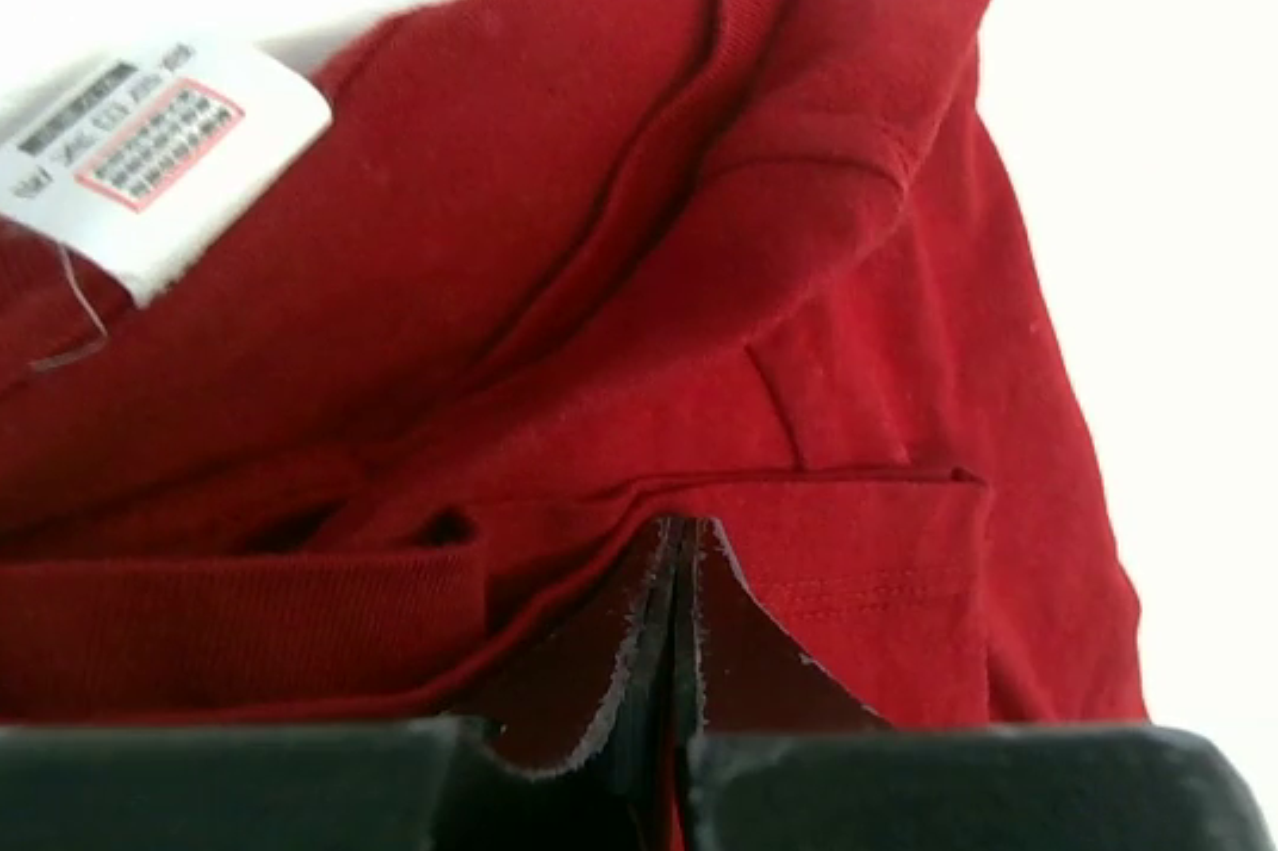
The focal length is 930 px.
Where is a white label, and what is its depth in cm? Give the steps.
Pixel: (158, 151)
Edges: (56, 239), (249, 47)
Size in pixels = √((249 - 56)² + (239 - 47)²) = 272 px
Actual size ≈ 2.8 cm
Distance from the camera = focal length × actual size / size in pixels = 930 × 2.8 / 272 = 9.6 cm
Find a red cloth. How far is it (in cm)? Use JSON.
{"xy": [652, 232], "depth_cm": 13.8}
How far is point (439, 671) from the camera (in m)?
0.110
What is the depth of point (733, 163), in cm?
13.8
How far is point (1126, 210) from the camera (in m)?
0.281
